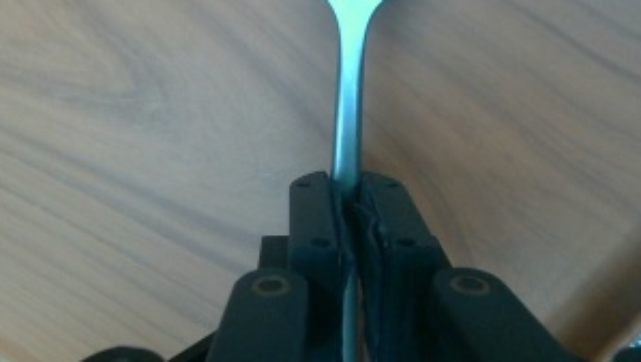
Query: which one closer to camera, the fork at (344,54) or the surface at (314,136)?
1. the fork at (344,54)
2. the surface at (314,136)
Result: 1.
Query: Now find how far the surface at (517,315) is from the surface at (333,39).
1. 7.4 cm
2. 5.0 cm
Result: 1.
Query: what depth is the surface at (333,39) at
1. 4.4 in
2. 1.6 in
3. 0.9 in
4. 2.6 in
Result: 1.
